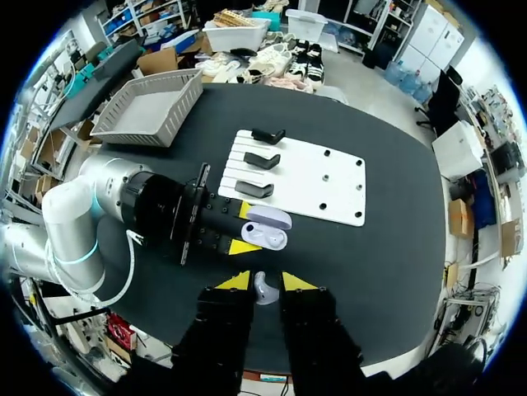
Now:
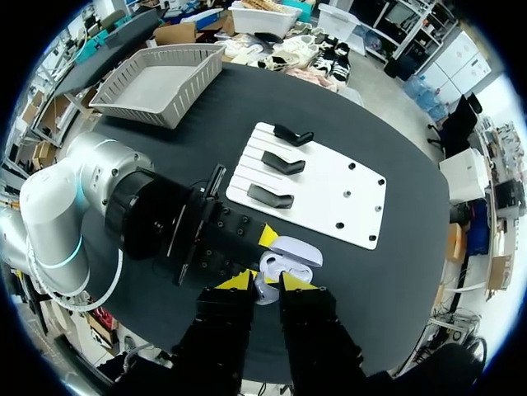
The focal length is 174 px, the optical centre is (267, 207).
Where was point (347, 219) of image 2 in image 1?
[328, 200]
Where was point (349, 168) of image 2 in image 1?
[325, 155]
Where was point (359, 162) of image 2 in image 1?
[333, 149]
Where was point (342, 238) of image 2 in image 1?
[327, 218]
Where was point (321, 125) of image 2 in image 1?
[296, 124]
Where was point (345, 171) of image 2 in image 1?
[321, 158]
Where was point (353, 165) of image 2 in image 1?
[328, 152]
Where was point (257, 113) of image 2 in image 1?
[237, 123]
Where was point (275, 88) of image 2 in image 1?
[251, 99]
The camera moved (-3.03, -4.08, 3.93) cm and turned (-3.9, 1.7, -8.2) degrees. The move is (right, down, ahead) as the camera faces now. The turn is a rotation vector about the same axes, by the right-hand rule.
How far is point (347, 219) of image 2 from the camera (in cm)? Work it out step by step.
In image 1: (328, 200)
Lens distortion: too large to triangulate
Depth ≈ 29.1 cm
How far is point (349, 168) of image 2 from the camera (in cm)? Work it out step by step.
In image 1: (325, 155)
Lens distortion: too large to triangulate
Depth ≈ 30.7 cm
